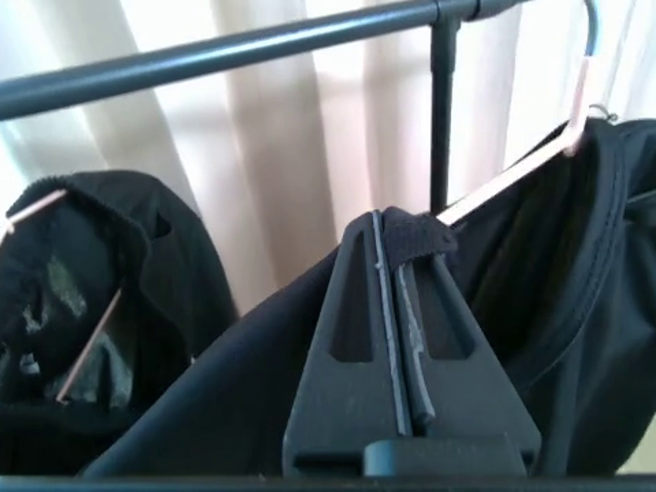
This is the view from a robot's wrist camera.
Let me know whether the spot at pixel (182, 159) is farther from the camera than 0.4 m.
yes
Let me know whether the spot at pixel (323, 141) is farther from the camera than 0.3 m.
yes
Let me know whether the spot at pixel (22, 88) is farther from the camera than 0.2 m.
yes
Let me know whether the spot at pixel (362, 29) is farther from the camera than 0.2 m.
yes
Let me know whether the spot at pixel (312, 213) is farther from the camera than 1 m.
no
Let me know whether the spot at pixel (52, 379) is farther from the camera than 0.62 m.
no
